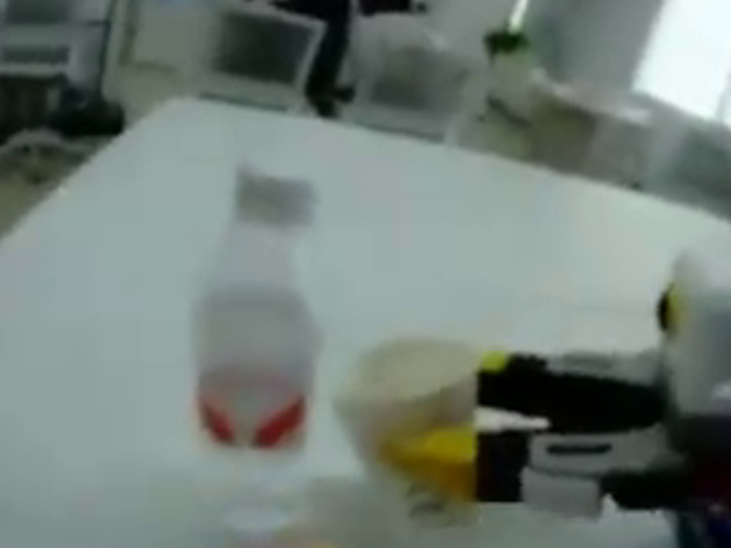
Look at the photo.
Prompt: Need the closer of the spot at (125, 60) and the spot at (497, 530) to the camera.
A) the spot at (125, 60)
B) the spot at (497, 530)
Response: B) the spot at (497, 530)

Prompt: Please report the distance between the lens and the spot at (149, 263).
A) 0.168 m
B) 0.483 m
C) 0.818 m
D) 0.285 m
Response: B) 0.483 m

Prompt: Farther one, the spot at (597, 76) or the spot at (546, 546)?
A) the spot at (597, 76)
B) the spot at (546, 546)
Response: A) the spot at (597, 76)

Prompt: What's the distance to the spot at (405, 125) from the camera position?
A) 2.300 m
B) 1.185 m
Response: A) 2.300 m

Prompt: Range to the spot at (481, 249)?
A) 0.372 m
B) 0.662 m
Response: B) 0.662 m

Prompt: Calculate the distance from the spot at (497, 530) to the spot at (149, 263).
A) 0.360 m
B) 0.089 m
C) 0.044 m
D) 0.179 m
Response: A) 0.360 m

